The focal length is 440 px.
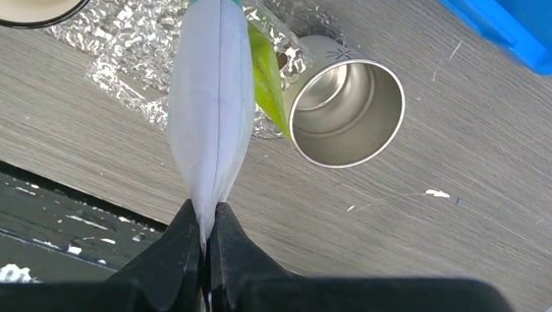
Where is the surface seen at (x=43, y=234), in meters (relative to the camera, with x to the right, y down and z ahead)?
(-0.216, 0.073, 0.382)

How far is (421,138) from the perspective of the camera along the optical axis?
1.410ft

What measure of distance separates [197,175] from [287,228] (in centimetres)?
32.3

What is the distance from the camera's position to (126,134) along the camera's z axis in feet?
1.165

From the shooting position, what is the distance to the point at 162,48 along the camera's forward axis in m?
0.247

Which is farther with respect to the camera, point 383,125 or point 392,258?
point 392,258

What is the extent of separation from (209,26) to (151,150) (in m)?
0.222

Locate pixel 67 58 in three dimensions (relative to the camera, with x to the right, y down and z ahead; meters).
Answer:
(-0.157, -0.074, 0.313)

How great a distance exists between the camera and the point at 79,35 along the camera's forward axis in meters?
0.307

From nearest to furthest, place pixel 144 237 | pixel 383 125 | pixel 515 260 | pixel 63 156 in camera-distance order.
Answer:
pixel 383 125 → pixel 63 156 → pixel 144 237 → pixel 515 260

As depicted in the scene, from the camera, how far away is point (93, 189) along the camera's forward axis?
37.3 cm

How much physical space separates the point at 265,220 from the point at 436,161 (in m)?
0.174

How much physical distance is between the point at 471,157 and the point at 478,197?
2.19 inches

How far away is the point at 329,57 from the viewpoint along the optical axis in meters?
0.285

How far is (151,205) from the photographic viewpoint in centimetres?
39.6

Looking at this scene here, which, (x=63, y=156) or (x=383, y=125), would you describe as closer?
(x=383, y=125)

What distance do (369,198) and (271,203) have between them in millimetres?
99

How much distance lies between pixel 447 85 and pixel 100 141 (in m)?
0.303

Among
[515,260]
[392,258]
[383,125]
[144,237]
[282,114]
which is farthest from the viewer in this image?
[515,260]

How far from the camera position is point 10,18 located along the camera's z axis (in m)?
0.204

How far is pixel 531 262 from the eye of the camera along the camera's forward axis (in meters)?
0.560

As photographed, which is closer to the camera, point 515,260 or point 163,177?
point 163,177

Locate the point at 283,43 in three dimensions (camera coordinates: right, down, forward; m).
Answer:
(0.004, -0.065, 0.257)
